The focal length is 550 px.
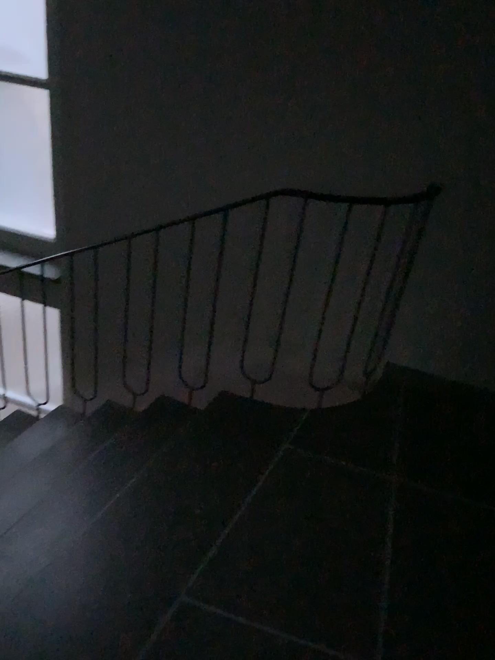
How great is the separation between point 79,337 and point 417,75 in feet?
7.24

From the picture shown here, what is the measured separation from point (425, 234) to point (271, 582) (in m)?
1.48

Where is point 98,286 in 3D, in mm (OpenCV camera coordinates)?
(-797, -197, 2941)

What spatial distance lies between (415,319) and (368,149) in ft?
2.54

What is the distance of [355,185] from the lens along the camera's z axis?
7.46ft

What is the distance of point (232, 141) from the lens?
2.37 m

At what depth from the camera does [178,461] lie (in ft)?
6.39

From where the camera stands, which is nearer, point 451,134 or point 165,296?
point 451,134

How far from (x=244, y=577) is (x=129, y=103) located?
1.98 m

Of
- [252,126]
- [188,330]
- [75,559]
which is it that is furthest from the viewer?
[188,330]

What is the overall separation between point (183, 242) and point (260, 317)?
1.69 feet

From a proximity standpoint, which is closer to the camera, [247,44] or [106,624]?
[106,624]

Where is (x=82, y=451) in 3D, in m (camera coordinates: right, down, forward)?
(-0.68, 0.54, 2.29)

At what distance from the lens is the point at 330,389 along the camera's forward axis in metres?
2.77

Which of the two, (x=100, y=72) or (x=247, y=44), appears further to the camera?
(x=100, y=72)

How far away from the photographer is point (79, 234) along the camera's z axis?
2.86 meters

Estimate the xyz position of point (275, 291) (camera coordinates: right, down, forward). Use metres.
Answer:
(0.14, -0.15, 2.53)

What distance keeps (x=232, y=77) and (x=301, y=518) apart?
5.65 ft

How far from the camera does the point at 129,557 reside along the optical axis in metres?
1.58

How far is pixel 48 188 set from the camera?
309cm

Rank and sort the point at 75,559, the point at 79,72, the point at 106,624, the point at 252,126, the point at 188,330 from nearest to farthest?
1. the point at 106,624
2. the point at 75,559
3. the point at 252,126
4. the point at 79,72
5. the point at 188,330

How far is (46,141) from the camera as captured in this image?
3.01 metres

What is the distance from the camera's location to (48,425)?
2.70 m
